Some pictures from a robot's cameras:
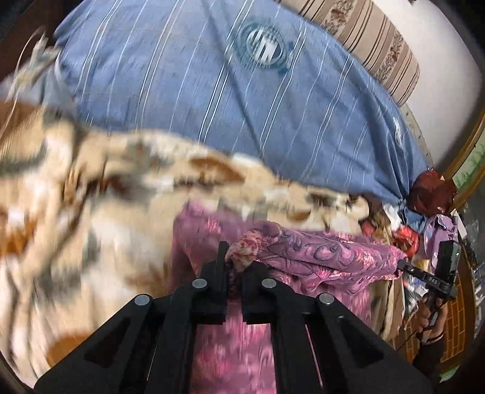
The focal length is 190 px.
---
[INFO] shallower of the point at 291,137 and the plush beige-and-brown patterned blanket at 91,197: the plush beige-and-brown patterned blanket at 91,197
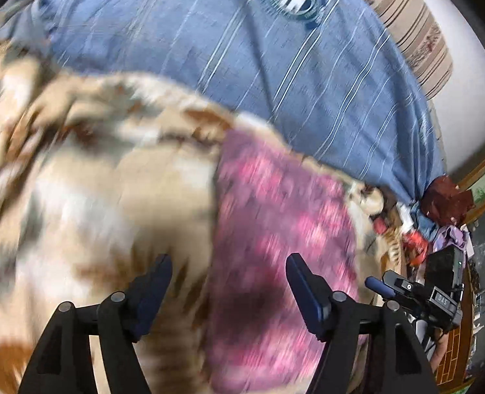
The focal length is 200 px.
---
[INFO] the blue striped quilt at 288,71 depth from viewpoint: 12.4 inches
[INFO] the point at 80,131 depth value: 6.5 inches
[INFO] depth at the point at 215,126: 11.9 inches
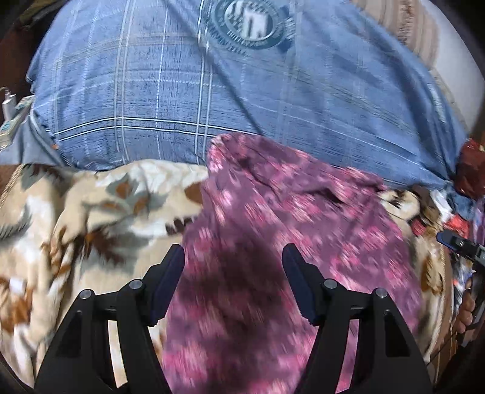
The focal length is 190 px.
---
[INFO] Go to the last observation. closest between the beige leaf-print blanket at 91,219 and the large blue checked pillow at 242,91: the beige leaf-print blanket
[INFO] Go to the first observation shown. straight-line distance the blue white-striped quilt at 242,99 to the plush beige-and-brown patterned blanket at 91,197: 13.1 inches
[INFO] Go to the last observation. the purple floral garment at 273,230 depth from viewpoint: 10.3 inches
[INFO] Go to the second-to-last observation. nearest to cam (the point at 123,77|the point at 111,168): the point at 111,168
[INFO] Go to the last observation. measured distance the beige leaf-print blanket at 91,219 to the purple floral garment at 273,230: 10.5 inches
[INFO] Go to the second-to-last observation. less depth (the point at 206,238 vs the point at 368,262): the point at 206,238
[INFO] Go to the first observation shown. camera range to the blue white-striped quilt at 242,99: 13.9 inches
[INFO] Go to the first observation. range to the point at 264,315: 2.6 inches
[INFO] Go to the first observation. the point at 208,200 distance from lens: 12.2 inches
